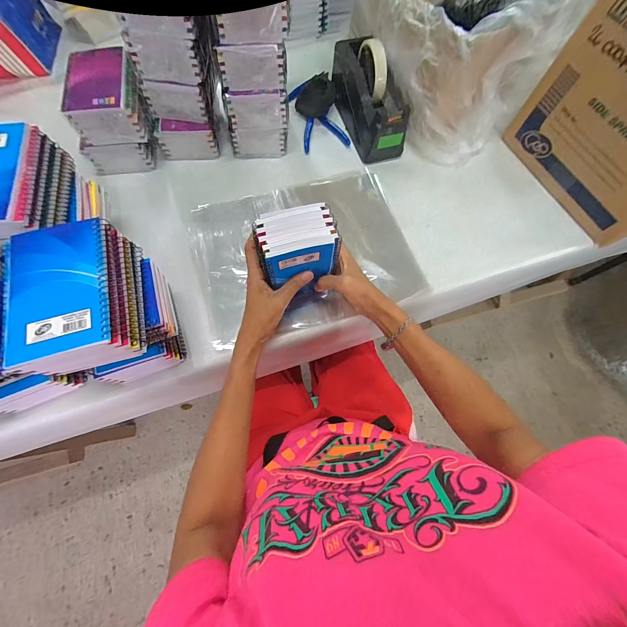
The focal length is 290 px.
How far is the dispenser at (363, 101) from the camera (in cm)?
54.0
